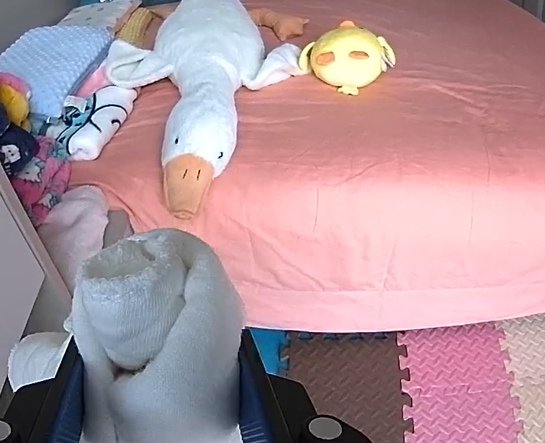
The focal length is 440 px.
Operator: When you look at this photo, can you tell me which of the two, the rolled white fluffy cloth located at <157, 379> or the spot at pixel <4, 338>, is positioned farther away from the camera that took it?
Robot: the spot at pixel <4, 338>
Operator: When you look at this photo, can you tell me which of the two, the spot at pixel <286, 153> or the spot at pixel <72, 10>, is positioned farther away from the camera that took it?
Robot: the spot at pixel <72, 10>
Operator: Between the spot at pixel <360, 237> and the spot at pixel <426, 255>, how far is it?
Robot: approximately 0.153 metres
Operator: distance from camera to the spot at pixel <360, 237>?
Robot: approximately 0.828 metres
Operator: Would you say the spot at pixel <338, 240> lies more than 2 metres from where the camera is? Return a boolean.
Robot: false
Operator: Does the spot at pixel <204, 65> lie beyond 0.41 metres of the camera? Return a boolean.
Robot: true
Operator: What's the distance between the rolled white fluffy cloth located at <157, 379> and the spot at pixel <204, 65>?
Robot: approximately 0.902 metres
